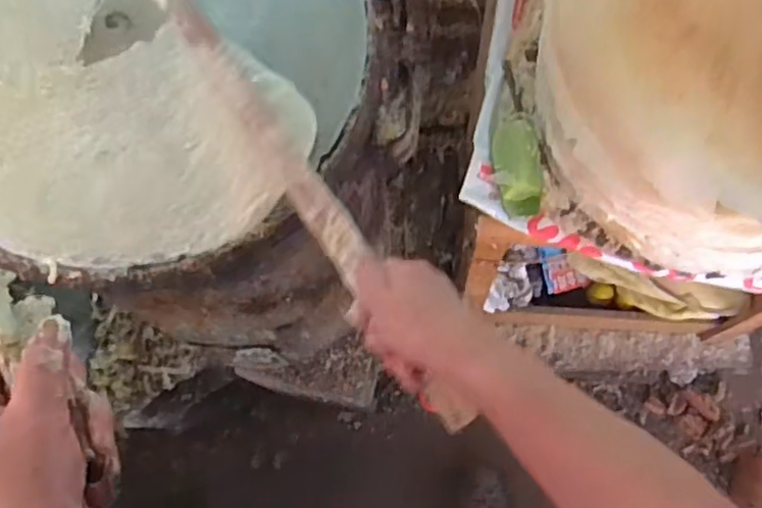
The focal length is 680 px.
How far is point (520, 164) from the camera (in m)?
0.703
